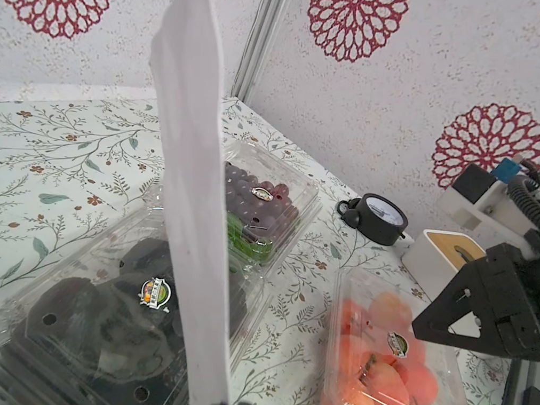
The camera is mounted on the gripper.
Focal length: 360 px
the camera and the surface at 3,321 less than 130 mm apart?
no
How far would I have to move to get from the surface at 526,307 to the surface at 12,404 in a straight line? Use millimeters.
~334 mm
camera to the surface at 290,306 longer than camera to the surface at 129,350?
yes
From this vantage point, how far off is the surface at 81,80? Use millimeters.
The camera is 601 mm from the surface at 81,80.
If you measured straight from the surface at 3,321 to the surface at 68,316 with a ruler, what would you get? Use millimeters.
98 mm
Let me know the depth of the surface at 68,316. Use millimeters.
About 224 mm from the camera.
Report the depth value at the surface at 526,307. Use millimeters.
About 239 mm.
